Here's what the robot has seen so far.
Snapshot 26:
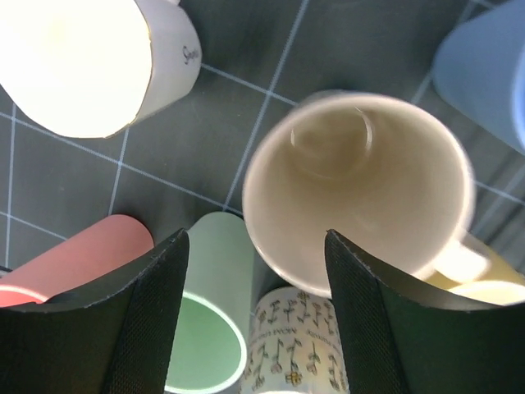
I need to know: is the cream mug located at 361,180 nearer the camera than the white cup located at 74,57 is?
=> Nope.
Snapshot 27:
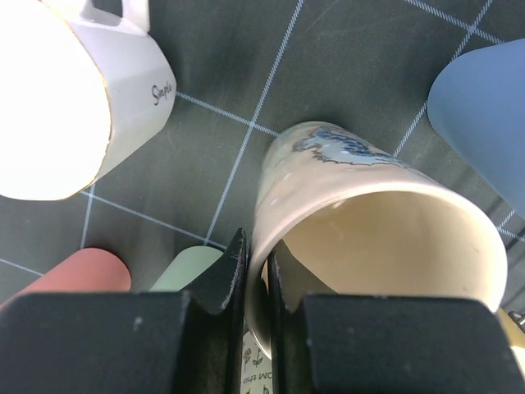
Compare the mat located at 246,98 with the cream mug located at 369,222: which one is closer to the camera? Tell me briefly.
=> The cream mug is closest.
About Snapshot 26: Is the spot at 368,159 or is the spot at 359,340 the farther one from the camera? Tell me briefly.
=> The spot at 368,159, it's more distant.
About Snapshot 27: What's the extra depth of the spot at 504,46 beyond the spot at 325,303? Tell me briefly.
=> The spot at 504,46 is farther by 118 millimetres.
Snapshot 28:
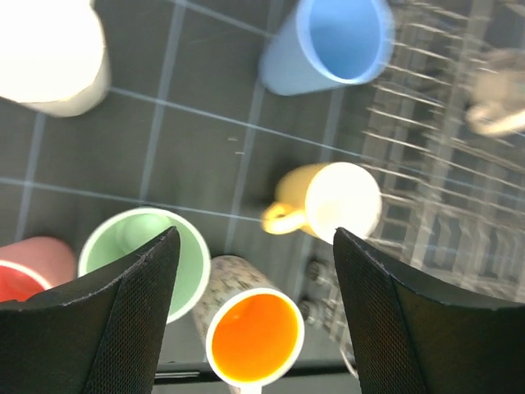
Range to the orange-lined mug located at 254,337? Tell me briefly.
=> I'd estimate 336 millimetres.
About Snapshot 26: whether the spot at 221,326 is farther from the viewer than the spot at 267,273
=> Nope.
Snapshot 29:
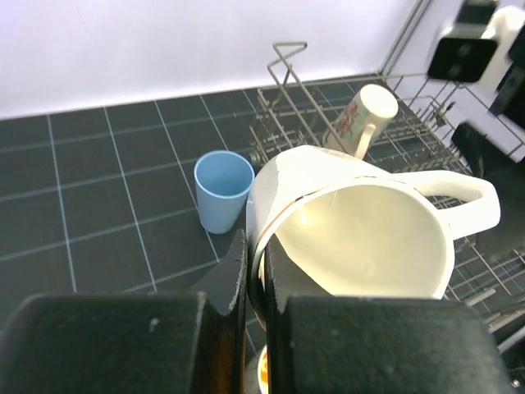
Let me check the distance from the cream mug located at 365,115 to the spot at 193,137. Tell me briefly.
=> I get 342 millimetres.
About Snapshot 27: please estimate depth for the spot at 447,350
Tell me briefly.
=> The spot at 447,350 sits about 31 millimetres away.
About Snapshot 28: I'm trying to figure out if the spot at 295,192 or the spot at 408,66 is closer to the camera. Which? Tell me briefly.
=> It's the spot at 295,192.
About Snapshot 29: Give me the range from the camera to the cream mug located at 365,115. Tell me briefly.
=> Somewhere near 549 millimetres.
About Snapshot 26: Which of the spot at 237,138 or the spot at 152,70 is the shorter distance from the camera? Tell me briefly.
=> Closer: the spot at 152,70
